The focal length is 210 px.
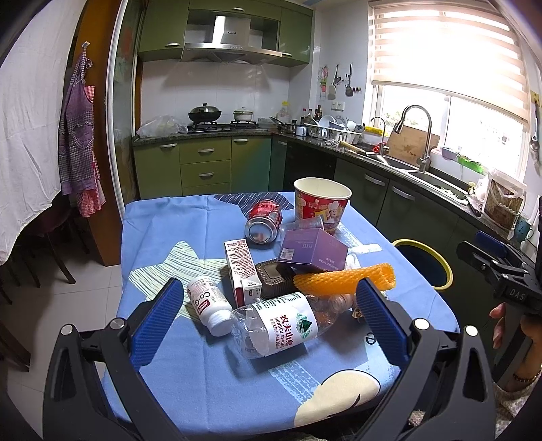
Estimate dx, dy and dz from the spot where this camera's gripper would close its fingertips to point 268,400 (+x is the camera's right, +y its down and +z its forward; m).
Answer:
(-0.001, 0.163, 0.039)

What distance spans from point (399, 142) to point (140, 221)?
1.59 m

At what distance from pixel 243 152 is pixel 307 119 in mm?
704

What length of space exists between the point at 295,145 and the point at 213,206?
3.937 feet

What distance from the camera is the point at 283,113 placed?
2.26 m

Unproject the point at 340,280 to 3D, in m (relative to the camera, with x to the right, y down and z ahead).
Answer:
(0.087, 0.071, 0.236)

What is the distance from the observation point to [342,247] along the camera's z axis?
0.999 feet

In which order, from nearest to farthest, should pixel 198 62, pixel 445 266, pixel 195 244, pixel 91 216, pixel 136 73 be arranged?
pixel 195 244
pixel 445 266
pixel 91 216
pixel 136 73
pixel 198 62

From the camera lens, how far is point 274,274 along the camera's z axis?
0.32m

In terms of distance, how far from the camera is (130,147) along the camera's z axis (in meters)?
1.34

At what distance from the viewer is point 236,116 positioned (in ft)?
6.10

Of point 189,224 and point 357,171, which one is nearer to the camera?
point 189,224

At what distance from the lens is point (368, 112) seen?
1.49 meters

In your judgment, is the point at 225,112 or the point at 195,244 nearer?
the point at 195,244

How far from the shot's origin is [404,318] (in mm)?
68

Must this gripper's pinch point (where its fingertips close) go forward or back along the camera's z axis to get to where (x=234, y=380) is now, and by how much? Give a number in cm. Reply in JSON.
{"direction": "forward", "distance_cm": 5.9}

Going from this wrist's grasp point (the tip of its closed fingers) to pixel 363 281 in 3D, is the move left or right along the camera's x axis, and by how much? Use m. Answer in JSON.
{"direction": "right", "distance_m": 0.053}

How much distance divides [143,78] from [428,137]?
2481mm

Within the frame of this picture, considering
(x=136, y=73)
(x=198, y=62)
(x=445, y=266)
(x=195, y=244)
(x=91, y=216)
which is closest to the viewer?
(x=195, y=244)

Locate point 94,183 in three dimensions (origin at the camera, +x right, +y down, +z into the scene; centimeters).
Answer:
(-93.5, -20.6, 80.9)

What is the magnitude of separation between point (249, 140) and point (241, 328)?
179.1 cm

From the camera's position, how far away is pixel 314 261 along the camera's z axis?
269 mm

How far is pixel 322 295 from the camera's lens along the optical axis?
0.823ft

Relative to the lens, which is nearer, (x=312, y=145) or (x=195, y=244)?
(x=195, y=244)

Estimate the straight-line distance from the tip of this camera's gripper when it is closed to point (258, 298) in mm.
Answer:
159

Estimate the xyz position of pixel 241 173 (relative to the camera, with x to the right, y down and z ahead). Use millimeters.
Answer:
(-261, -451, 1889)

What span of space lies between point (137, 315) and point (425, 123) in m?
1.71
